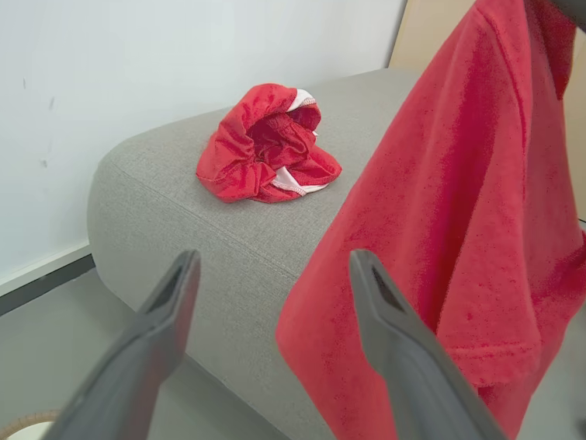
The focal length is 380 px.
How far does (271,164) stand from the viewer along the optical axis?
1.581 feet

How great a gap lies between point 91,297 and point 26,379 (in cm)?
18.7

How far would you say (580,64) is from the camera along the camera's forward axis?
1.265 m

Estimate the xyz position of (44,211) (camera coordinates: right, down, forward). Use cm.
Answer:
(-42.7, -1.6, 61.8)

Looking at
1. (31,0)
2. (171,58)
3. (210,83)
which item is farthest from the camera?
(210,83)

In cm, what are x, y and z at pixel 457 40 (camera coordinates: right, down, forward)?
(8.2, -8.9, 19.4)

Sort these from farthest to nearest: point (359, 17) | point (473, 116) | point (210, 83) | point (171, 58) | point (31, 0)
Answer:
point (359, 17) > point (210, 83) > point (171, 58) > point (31, 0) > point (473, 116)

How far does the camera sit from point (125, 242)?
0.504 meters

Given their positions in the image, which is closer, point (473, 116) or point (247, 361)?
point (473, 116)

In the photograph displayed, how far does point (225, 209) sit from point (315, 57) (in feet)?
2.735

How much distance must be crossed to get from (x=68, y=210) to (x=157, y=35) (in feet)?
1.157

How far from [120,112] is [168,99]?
112mm

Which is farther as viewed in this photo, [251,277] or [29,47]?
[29,47]

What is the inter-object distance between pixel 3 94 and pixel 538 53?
0.618m

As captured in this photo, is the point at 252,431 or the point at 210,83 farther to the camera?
the point at 210,83

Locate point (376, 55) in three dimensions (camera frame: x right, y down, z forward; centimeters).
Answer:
(31.3, -61.9, 147.3)

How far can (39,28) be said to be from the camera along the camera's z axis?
0.512 m

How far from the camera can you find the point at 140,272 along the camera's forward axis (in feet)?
1.651

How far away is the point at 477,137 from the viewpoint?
0.183 m

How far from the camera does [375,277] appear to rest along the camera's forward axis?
0.100 meters

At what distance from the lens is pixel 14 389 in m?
0.519

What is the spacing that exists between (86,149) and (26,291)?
0.282 metres

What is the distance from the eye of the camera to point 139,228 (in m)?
0.485
